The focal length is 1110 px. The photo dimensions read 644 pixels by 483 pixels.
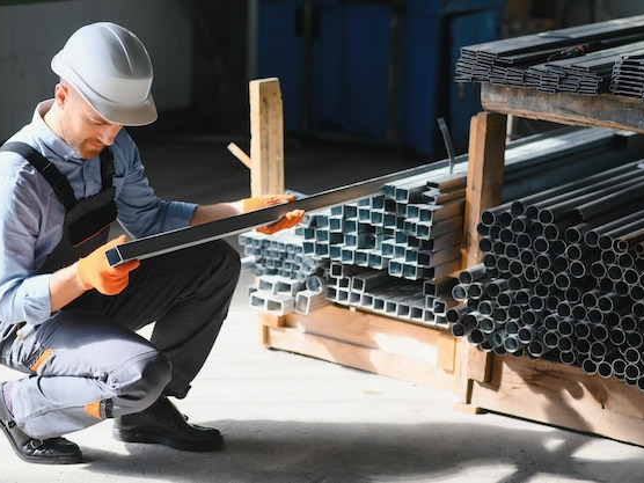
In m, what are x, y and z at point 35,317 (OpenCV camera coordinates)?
(-0.89, 0.24, 3.42)

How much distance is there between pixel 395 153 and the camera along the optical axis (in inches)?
369

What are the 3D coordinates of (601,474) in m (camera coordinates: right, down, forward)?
(1.00, 0.83, 3.95)

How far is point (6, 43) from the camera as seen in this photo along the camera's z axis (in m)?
8.73

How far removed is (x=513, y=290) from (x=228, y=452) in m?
1.22

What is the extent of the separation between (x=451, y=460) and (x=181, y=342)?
1.07 meters

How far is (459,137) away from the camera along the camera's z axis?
30.3ft

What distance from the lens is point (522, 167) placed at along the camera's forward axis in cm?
496

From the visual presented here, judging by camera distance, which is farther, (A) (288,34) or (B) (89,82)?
(A) (288,34)

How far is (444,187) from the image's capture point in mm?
4409

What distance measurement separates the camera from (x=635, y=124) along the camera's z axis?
3.80 meters

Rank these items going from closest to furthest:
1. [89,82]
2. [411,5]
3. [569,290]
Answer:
[89,82], [569,290], [411,5]

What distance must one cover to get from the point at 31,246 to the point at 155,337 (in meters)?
0.69

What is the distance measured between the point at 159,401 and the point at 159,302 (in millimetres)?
363

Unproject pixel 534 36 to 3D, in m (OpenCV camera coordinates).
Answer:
(0.87, -0.84, 4.54)

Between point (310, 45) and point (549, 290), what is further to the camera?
point (310, 45)

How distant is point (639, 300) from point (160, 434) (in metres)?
1.78

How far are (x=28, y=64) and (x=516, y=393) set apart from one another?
19.6ft

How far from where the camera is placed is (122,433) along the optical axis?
4058 millimetres

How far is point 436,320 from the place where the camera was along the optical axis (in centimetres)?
442

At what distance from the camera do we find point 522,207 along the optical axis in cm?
408

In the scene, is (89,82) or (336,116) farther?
(336,116)

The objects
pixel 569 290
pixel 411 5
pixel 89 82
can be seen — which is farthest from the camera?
pixel 411 5
